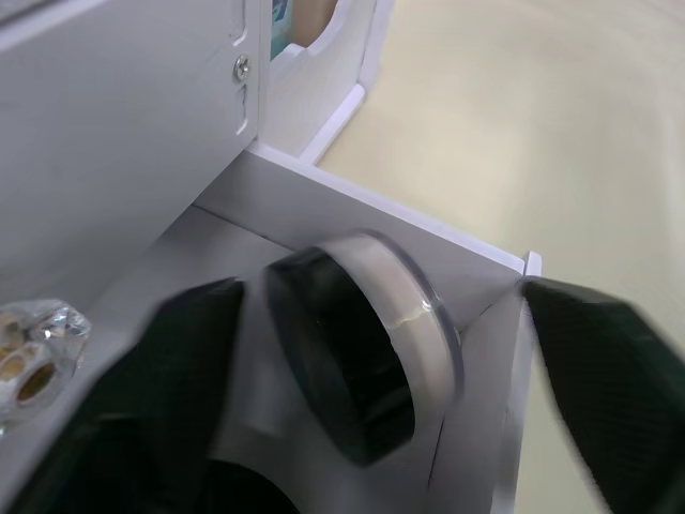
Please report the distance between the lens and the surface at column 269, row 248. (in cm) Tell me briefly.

14.3cm or so.

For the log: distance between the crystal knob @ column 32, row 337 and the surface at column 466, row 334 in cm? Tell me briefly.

11.4cm or so.

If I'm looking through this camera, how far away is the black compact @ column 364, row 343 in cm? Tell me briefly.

It's roughly 9.0cm from the lens.

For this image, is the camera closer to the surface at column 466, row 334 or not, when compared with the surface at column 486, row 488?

no

